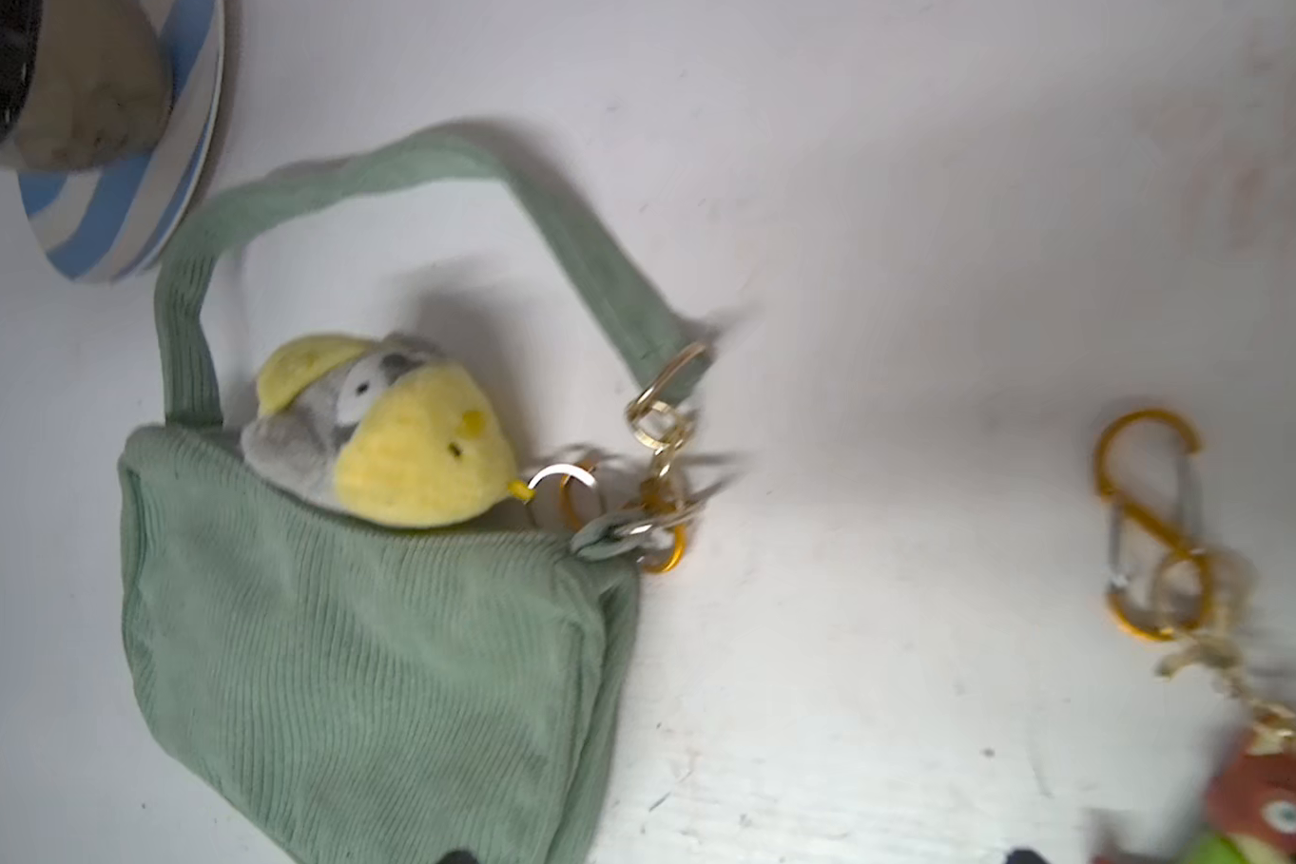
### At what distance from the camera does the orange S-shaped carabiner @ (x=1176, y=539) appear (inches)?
It's 6.1 inches away.

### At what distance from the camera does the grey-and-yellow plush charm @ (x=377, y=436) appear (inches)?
It's 7.5 inches away.

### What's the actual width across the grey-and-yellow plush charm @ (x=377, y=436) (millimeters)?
55 millimeters

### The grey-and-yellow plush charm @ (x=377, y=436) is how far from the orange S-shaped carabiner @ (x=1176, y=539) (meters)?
Around 0.218 meters, point to point.

